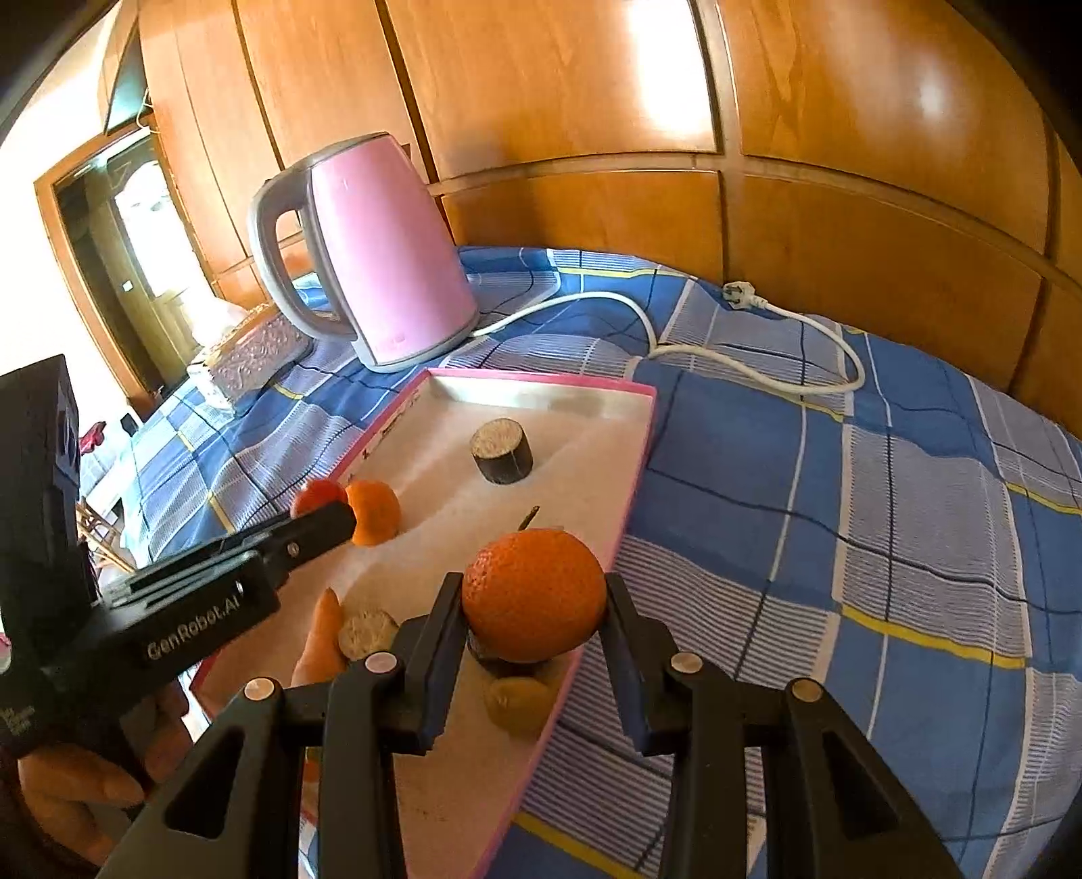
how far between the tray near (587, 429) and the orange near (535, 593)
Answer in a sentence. The real-world distance between the tray near (587, 429) and the orange near (535, 593) is approximately 19.2 centimetres.
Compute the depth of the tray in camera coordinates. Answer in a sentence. Seen from the camera, the tray lies at a depth of 27.4 centimetres.
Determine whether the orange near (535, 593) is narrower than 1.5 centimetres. No
